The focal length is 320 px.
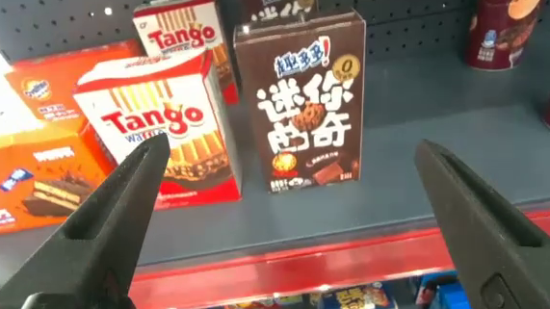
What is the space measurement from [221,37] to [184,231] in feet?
0.779

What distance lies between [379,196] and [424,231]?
47mm

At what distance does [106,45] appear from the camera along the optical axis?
427 mm

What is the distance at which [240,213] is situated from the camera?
0.300 m

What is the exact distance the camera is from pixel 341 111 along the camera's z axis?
0.258 m

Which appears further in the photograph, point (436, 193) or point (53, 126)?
point (53, 126)

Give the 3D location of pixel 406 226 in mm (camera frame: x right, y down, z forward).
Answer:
(111, 60, 267)

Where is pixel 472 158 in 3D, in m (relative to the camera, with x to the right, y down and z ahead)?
(0.194, 0.004, 0.316)

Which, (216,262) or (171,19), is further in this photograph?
(171,19)

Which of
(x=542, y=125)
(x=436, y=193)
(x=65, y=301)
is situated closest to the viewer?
(x=65, y=301)

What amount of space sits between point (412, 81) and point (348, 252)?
0.281 metres

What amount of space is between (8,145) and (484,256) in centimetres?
33.0

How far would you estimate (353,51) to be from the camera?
22.8 cm

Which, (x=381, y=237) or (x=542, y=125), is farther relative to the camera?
(x=542, y=125)

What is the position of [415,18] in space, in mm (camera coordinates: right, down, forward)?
(200, -191, 460)

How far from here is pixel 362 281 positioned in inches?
10.73

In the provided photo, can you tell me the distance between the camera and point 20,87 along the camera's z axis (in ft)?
1.361

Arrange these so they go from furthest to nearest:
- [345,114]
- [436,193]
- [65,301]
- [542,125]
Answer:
[542,125] → [345,114] → [436,193] → [65,301]

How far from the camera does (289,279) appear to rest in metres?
0.268

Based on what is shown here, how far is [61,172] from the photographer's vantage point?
0.284 meters

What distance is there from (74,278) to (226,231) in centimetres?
22.5

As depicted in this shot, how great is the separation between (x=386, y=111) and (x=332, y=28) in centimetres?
20.5

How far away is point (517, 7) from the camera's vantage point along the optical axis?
1.232 feet
